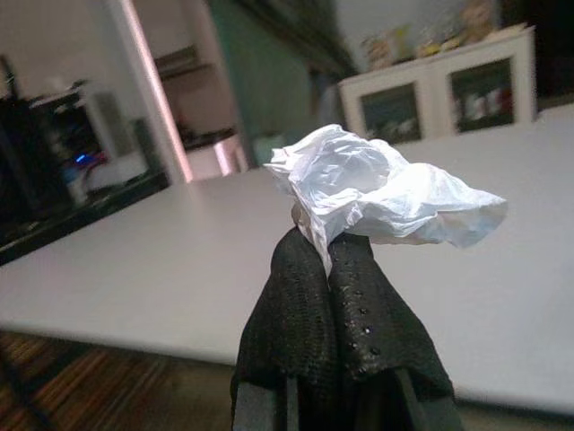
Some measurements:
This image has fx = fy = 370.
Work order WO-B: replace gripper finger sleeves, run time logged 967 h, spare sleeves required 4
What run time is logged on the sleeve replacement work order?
The logged run time is 967 h.
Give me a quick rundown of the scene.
A gripper is holding a thin, crumpled piece of material at its fingertips over a big pale tabletop. Behind it there's a low cabinet with ornaments on top, a hanging curtain and a doorway. The background is blurry and the view is tilted.
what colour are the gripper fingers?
Black
Of the two, the spot at (389, 294) and the spot at (331, 229), which one is farther back?
The spot at (331, 229) lies farther out.
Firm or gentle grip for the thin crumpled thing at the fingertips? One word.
Gentle
Who's closer to the camera, the spot at (514, 65) or the crumpled white tissue seen at (382, 189)?
The crumpled white tissue seen at (382, 189), by the look of it.
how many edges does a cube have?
A cube has 12 edges.
